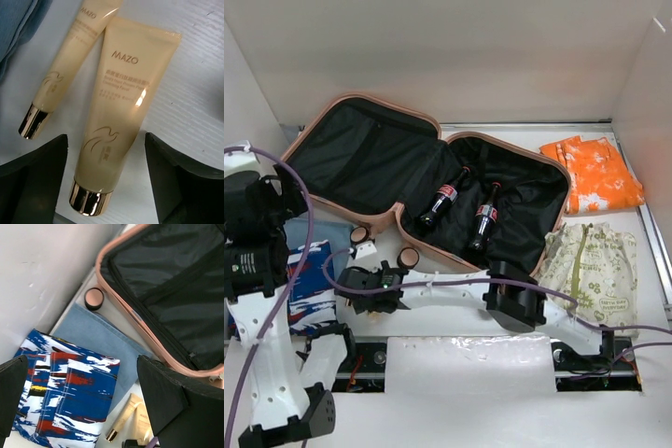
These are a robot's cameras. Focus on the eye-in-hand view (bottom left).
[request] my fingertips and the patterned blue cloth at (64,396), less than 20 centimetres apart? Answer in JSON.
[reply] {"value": false}
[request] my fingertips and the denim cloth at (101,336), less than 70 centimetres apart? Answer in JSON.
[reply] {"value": true}
